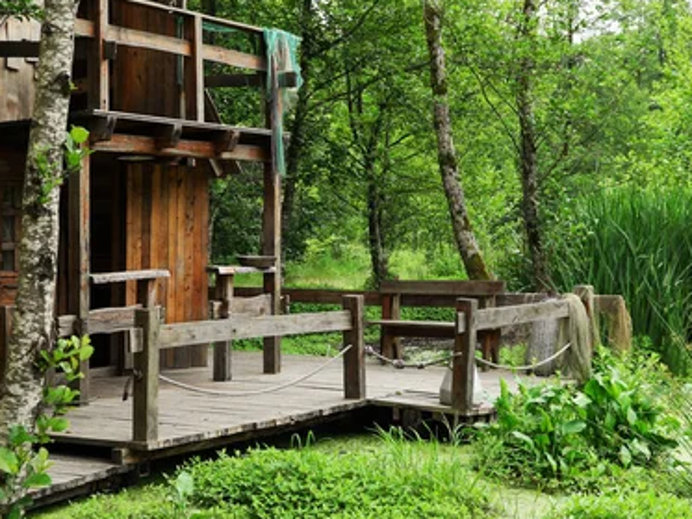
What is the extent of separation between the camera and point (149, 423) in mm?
7912

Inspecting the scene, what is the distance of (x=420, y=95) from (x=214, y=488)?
14.0m

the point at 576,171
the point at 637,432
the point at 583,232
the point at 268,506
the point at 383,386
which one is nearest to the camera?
the point at 268,506

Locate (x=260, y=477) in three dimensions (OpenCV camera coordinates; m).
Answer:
(-0.59, 1.51, 7.41)

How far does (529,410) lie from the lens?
28.6ft

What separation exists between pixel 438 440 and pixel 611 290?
16.5 feet

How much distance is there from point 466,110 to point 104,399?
13.1m

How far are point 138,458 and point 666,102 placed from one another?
1915cm

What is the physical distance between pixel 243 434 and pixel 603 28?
32.7m

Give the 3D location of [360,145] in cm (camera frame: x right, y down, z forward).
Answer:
(31, -235, 2173)

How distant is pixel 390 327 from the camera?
12.0 m

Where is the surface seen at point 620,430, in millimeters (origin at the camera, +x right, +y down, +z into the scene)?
(2222, 1387, 8575)

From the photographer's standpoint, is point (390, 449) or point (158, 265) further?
point (158, 265)

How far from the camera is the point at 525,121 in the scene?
14272 mm

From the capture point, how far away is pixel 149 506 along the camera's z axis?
7113mm

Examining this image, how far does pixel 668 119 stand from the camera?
24.0 meters

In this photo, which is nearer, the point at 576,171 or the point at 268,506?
the point at 268,506

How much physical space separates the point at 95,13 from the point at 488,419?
17.5ft

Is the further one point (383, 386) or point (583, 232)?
point (583, 232)

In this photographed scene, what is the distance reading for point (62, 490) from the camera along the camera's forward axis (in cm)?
749

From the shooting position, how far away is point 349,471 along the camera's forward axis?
751 centimetres

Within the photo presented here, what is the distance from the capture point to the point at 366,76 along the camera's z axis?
21.4m

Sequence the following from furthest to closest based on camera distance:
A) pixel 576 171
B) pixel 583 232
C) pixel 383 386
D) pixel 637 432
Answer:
pixel 576 171 > pixel 583 232 > pixel 383 386 > pixel 637 432
